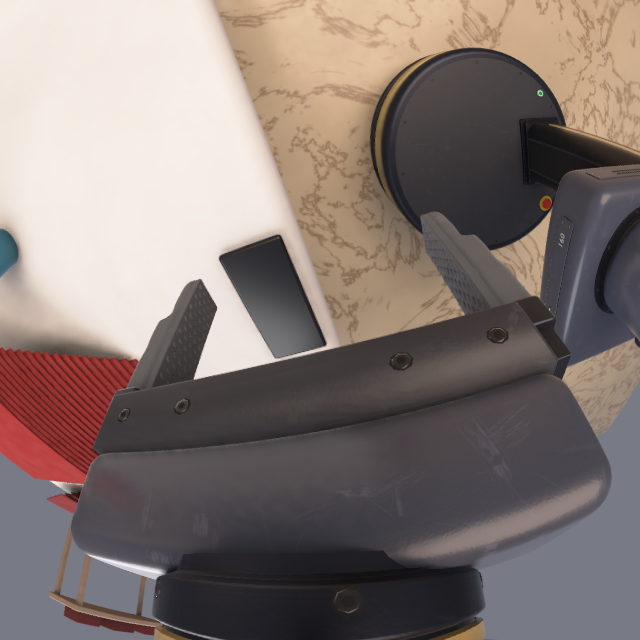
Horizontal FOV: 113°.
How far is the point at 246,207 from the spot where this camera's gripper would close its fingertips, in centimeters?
16.1

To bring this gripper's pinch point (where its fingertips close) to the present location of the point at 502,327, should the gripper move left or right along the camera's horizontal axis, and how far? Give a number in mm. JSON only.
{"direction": "right", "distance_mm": 42}

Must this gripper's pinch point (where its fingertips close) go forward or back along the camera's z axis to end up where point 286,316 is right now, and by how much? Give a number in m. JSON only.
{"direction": "forward", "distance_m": 0.197}

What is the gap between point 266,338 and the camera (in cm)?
36.9

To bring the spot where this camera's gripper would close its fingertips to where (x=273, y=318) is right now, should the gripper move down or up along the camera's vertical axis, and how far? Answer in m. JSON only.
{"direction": "down", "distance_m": 0.026}

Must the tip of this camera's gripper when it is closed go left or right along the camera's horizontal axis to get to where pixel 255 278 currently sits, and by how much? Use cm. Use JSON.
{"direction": "left", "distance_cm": 6.0}

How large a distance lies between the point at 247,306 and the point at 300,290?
6.0cm

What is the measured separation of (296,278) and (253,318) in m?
0.07

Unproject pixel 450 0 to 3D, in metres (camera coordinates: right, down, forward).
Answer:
(0.393, -0.962, 0.576)

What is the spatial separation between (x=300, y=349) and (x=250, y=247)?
140 millimetres

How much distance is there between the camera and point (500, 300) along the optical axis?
82 mm

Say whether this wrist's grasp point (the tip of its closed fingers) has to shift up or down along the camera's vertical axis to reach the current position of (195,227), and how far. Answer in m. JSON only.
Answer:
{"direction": "up", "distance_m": 0.062}

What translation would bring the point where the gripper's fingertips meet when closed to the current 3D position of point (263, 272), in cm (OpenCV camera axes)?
(-5.2, -2.0, 16.2)

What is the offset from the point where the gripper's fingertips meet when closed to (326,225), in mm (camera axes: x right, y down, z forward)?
(26, -292, 911)

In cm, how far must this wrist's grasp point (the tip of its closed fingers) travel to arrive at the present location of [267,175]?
15.8

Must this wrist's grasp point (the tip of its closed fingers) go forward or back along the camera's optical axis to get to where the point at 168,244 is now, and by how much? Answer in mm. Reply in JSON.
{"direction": "forward", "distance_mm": 144}

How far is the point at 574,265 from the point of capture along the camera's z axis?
288 millimetres

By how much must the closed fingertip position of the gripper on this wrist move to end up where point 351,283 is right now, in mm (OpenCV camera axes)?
(123, -110, 1059)

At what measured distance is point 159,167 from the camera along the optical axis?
0.815 feet

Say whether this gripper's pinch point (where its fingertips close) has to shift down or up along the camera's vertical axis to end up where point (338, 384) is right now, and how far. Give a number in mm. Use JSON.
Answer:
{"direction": "down", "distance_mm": 40}
